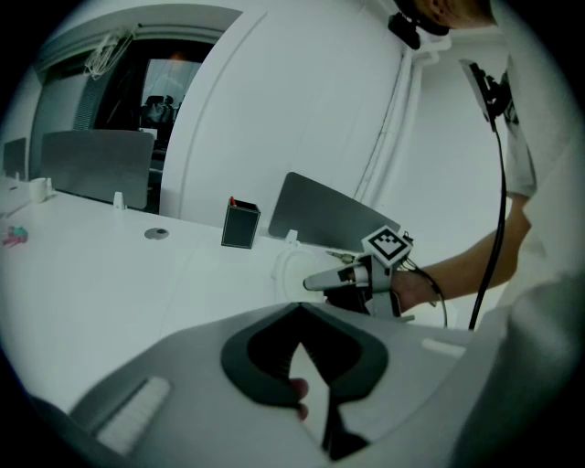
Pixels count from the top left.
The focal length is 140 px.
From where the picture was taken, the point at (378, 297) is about 17.7 cm away.
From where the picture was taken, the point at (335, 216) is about 53.8 cm away.
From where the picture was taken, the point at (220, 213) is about 59.8 cm away.
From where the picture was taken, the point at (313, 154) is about 64.3 cm away.
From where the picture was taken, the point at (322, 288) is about 20.9 cm away.
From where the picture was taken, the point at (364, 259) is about 21.1 cm away.
